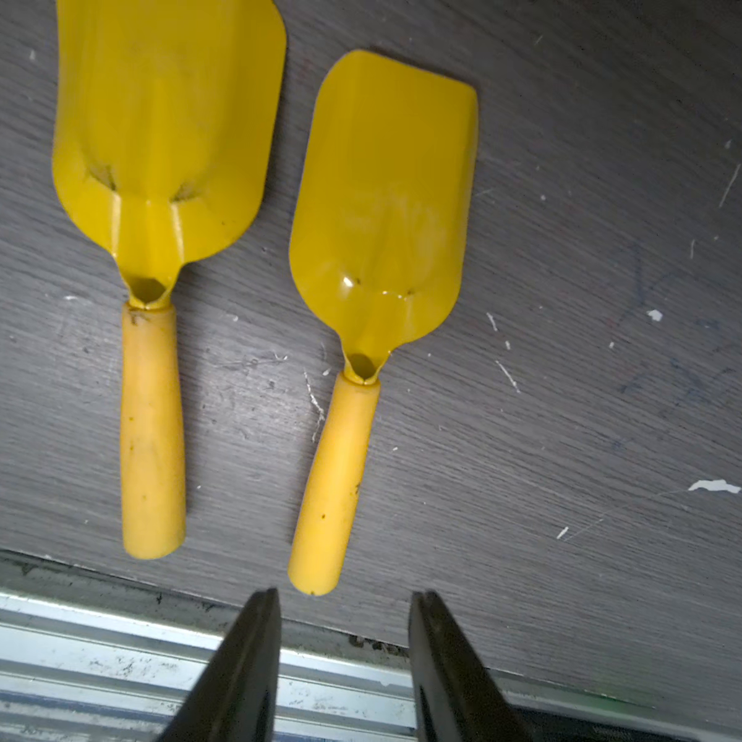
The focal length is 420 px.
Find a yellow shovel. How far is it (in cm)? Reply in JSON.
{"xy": [376, 253], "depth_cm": 13.7}
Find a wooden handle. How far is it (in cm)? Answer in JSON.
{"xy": [149, 428], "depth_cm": 14.8}
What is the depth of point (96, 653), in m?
0.211
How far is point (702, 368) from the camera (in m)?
0.201
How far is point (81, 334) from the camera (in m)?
0.163
